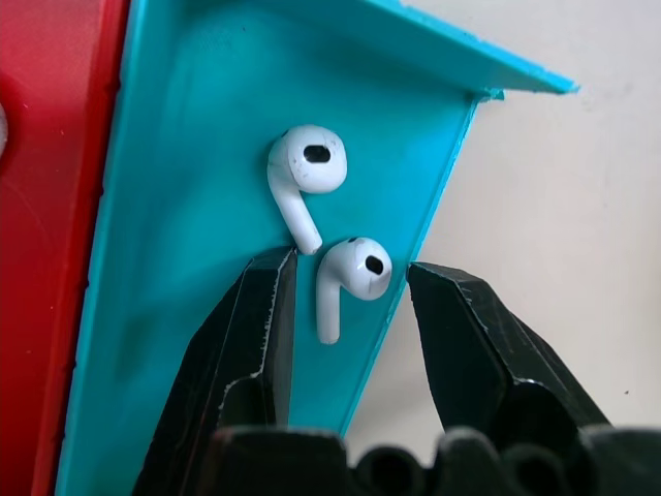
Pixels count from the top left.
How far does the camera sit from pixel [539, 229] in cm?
12.3 cm
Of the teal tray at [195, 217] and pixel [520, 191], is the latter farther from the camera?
Yes
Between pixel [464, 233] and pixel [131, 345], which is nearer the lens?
Pixel [131, 345]
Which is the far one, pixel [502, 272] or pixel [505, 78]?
Pixel [502, 272]
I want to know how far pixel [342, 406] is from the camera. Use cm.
12.1 cm
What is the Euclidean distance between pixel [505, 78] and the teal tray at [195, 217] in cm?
7.2 cm
